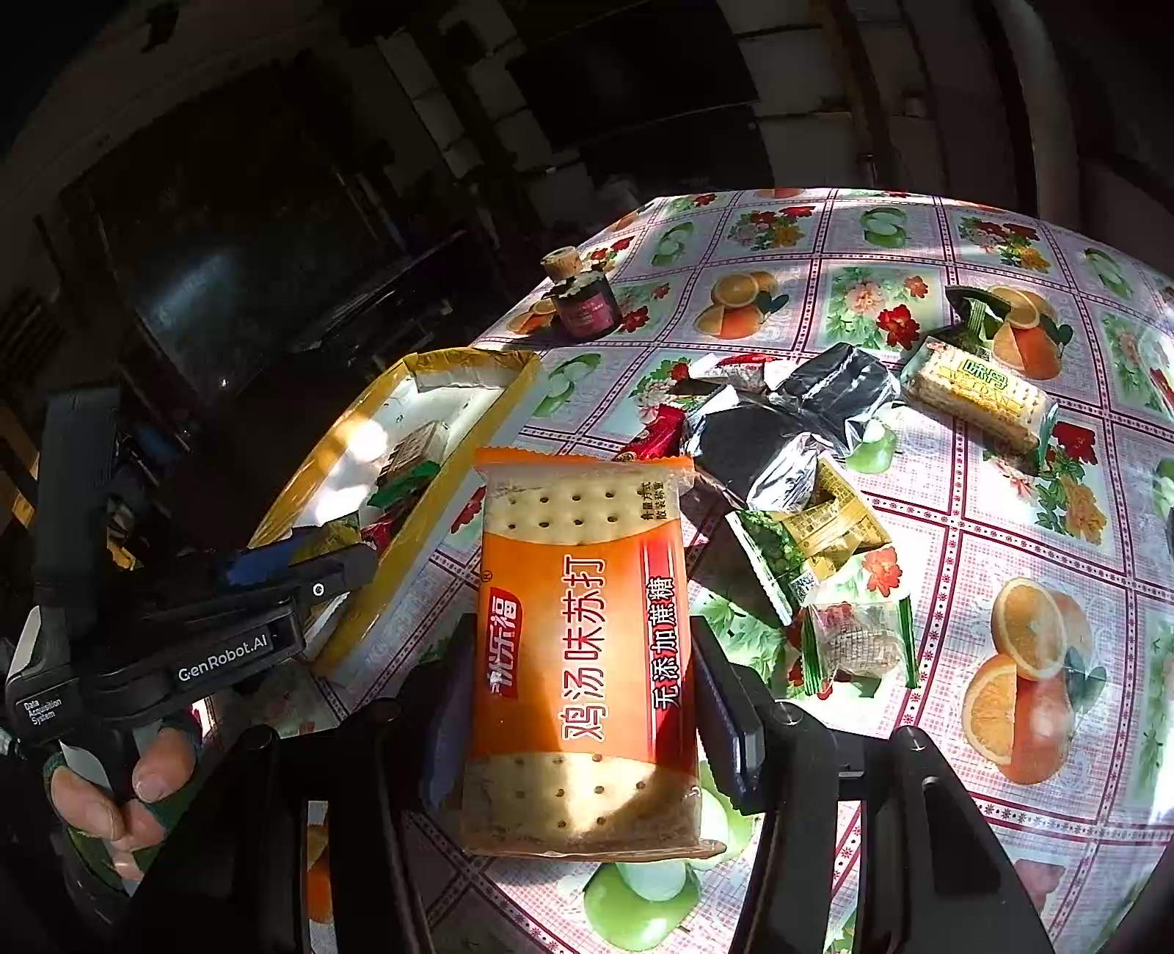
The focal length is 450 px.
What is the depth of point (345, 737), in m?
0.07
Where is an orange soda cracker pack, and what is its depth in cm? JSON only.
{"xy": [582, 646], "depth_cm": 10.2}
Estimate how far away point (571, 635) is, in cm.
10.3
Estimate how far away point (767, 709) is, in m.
0.08
